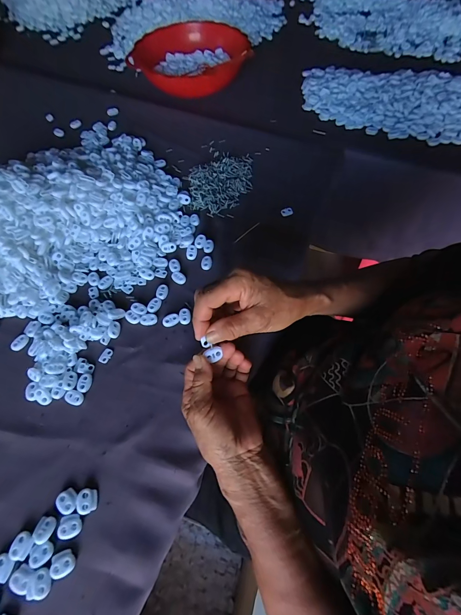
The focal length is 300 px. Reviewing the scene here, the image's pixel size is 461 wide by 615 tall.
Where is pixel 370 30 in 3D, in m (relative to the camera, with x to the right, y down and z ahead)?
(0.356, -0.705, 0.762)

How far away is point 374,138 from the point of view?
22.93 inches

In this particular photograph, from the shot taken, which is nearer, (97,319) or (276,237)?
(97,319)

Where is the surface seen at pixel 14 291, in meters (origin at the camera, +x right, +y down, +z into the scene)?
(-0.291, -0.022, 0.403)

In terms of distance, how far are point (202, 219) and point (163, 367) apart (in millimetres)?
239

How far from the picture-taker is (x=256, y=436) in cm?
28.7

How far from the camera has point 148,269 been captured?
1.414 feet

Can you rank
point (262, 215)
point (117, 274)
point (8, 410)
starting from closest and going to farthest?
point (8, 410) → point (117, 274) → point (262, 215)

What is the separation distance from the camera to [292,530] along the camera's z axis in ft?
0.863

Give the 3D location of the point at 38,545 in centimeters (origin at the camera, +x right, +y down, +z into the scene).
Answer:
(-18.4, 22.7, 28.6)

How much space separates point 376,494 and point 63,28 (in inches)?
49.58

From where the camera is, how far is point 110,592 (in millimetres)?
274

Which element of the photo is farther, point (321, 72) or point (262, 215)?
point (321, 72)

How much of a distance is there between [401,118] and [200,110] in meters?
0.393

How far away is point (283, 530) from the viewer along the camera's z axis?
260mm

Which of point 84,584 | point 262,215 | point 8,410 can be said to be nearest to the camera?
point 84,584

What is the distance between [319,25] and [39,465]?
44.18 inches

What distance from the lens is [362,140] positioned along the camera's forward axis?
58.2 centimetres

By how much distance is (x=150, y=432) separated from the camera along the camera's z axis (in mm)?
334

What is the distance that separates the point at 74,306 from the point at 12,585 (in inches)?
11.26

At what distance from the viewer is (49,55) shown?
2.556 feet

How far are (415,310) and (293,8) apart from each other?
3.466 ft

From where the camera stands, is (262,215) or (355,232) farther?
(355,232)
